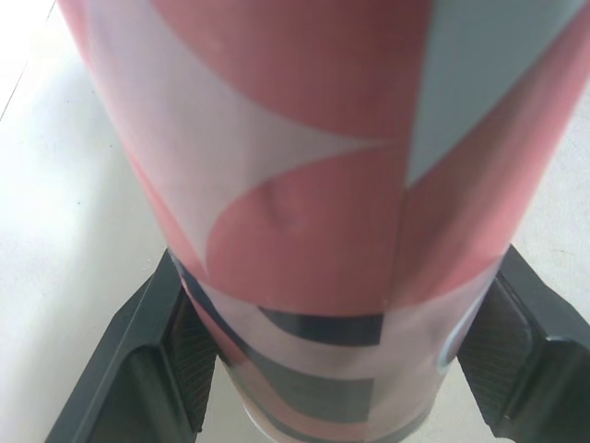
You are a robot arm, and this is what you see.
[request] Camera distance of the spot at pixel (416, 14)?
a: 3.7 cm
b: 11.8 cm
c: 2.1 cm
d: 6.6 cm
[reply] a
[request] From the camera, how far is the spot at pixel (303, 104)?
a: 7.6 cm
b: 2.3 cm
c: 14.0 cm
d: 4.2 cm
[reply] d
[request] Depth-wise, which is further back, the spot at pixel (407, 84) or the spot at pixel (314, 401)?
a: the spot at pixel (407, 84)
b: the spot at pixel (314, 401)
[reply] b
[request] Guess how far the spot at pixel (148, 21) is from the lens.
a: 4.2 cm
b: 2.0 cm
[reply] a
[request] The spot at pixel (502, 190) is how far from the camera?
a: 2.9 cm
b: 5.6 cm
[reply] b
[request] Please tell me the depth of the spot at pixel (177, 311) as seen from the camera.
a: 6.1 cm
b: 12.1 cm
c: 46.7 cm
d: 23.7 cm
[reply] a
[request] Can you estimate how far the spot at pixel (416, 14) is from the spot at pixel (407, 84) in centimetres?
[reply] 0.7 cm.
